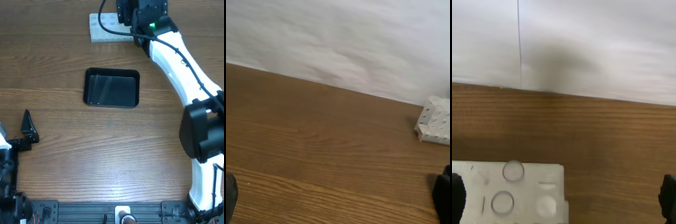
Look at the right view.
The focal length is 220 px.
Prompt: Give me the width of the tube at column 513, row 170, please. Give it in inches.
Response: Approx. 0.8in.

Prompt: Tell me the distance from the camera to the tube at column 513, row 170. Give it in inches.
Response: Approx. 8.2in.

